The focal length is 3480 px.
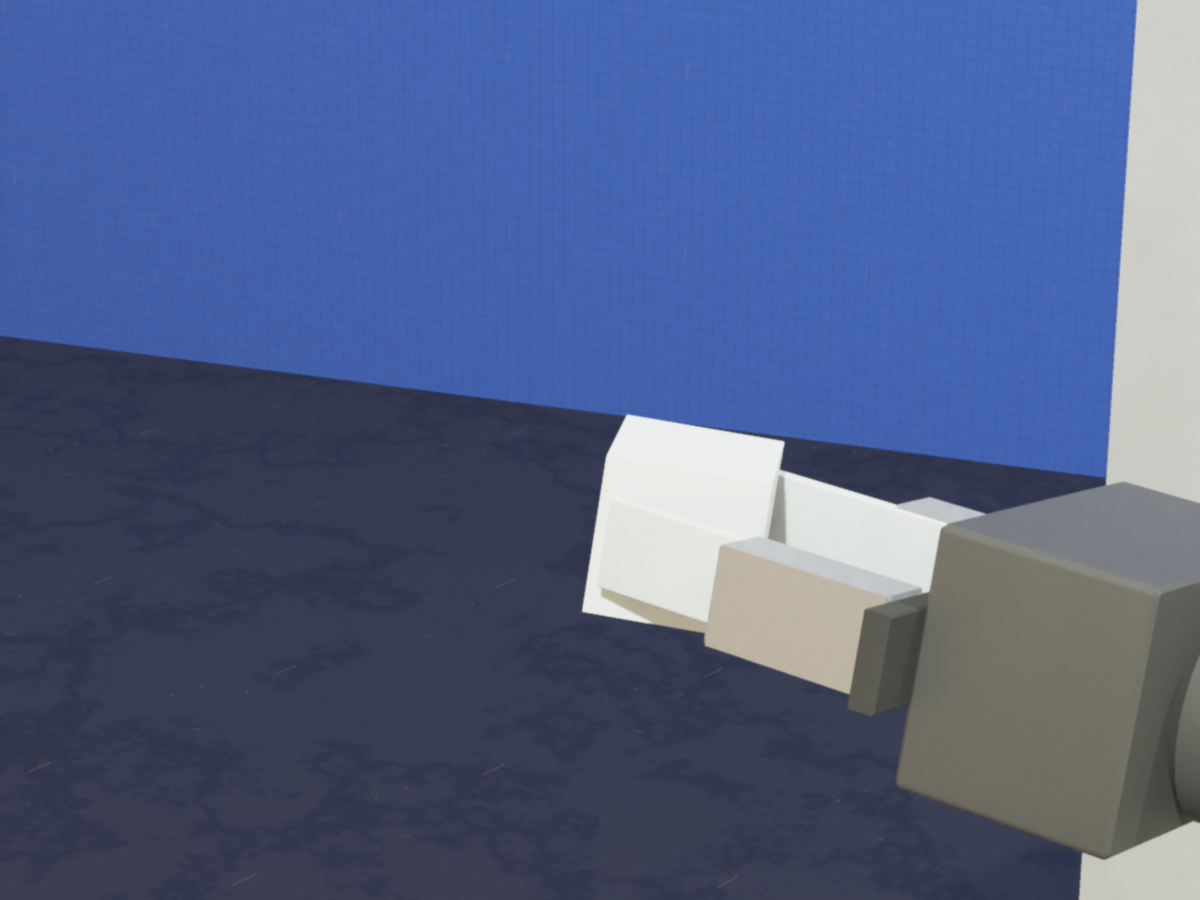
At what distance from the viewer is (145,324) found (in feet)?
12.131

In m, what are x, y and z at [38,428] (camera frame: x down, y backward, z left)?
(-0.022, -3.511, 0.566)

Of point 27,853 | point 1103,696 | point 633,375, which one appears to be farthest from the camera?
point 633,375

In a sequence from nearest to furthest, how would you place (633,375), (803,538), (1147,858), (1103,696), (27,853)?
(1103,696)
(803,538)
(1147,858)
(27,853)
(633,375)

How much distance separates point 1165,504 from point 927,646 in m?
0.072

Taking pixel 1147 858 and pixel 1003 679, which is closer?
pixel 1003 679

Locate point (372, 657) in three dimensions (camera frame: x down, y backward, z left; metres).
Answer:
(0.180, -3.017, 0.197)

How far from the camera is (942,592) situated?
66.2 cm

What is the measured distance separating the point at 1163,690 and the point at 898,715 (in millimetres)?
2279

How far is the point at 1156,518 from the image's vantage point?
2.276 ft

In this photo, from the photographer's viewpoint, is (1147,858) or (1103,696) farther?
(1147,858)

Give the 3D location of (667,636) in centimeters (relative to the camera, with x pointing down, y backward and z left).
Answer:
(16.4, -306.0, -5.9)

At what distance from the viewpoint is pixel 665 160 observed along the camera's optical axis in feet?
11.274

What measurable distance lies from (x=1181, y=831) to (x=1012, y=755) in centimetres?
87.2

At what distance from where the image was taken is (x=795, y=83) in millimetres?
3363

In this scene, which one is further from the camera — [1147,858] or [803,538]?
[1147,858]

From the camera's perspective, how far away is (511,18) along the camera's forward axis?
343.5 cm

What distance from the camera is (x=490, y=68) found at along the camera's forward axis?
346.2 centimetres

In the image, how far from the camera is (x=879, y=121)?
10.989 feet

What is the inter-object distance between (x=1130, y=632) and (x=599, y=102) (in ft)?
9.263

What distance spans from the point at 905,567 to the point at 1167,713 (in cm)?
10.1

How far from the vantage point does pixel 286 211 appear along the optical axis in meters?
3.594

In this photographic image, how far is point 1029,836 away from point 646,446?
2.038 metres
